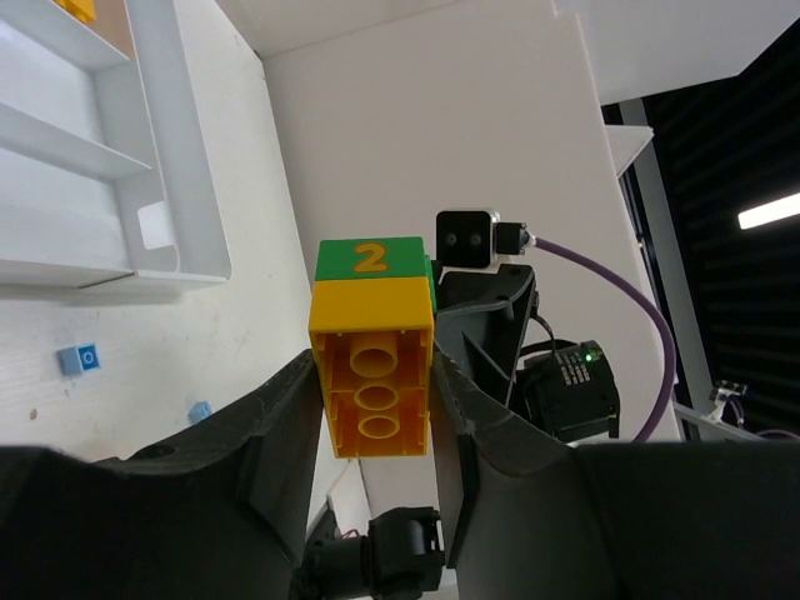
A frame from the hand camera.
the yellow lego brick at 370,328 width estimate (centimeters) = 3.0
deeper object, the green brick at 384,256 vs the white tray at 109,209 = white tray
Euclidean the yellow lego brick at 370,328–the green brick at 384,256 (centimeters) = 2.7
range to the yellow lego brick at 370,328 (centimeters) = 12.0
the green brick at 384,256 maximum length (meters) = 0.030
